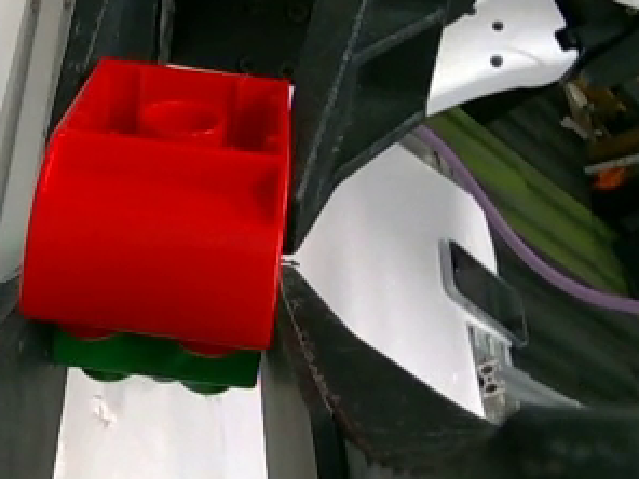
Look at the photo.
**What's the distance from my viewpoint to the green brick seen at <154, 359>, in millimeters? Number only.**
129

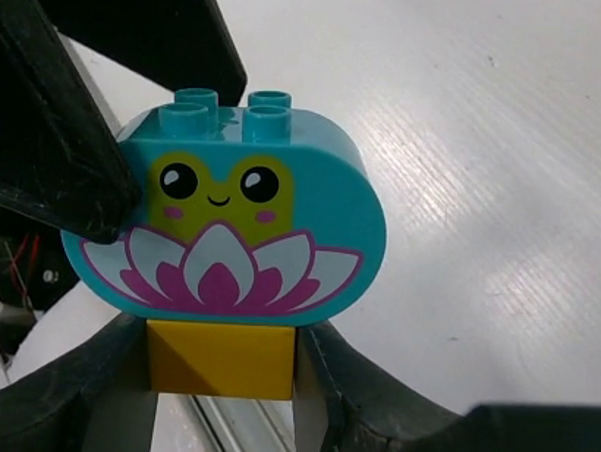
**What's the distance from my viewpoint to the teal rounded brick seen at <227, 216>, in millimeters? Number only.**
105

